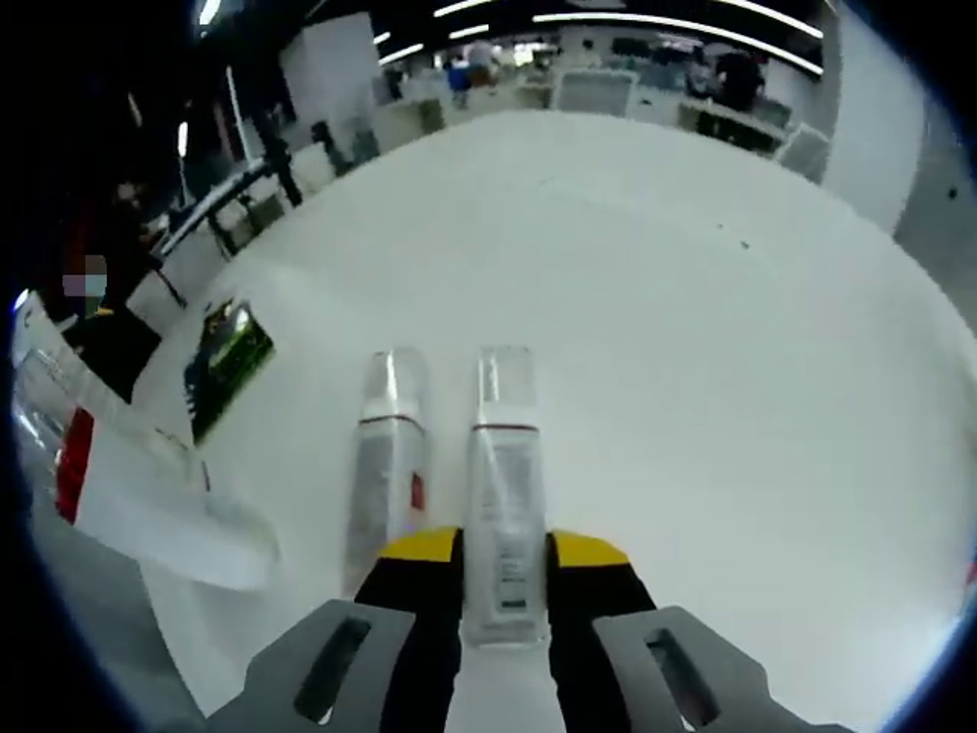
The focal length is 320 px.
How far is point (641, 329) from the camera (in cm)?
17.9
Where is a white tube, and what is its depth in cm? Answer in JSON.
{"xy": [507, 512], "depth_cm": 10.0}
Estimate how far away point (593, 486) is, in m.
0.133
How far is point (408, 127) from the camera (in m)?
2.524
